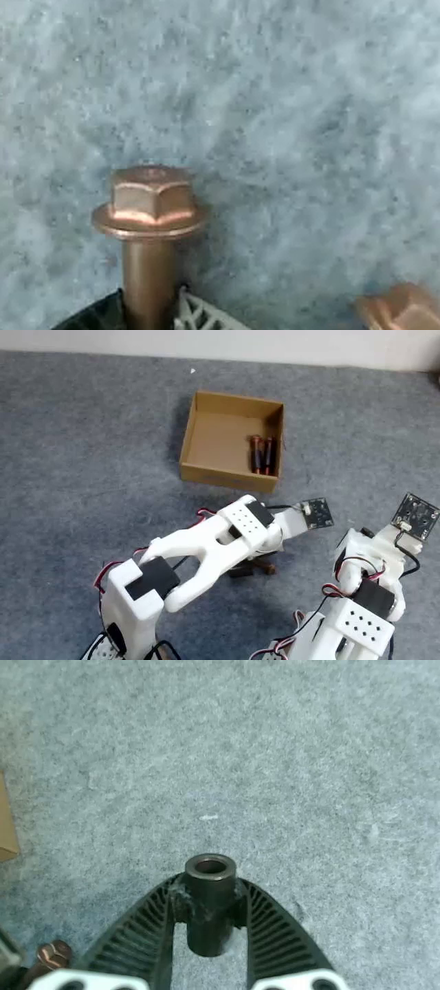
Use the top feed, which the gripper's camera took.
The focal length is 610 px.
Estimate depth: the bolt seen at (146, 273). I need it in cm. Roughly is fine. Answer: The camera is 11 centimeters from the bolt seen at (146, 273).
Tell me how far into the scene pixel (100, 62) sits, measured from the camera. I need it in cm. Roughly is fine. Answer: That's 11 centimeters.
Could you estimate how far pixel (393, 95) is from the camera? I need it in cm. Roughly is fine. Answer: It's about 11 centimeters away.
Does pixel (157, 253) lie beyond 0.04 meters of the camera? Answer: Yes.
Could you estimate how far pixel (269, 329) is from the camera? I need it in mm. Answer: The camera is 121 millimeters from pixel (269, 329).
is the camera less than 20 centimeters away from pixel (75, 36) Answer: Yes.
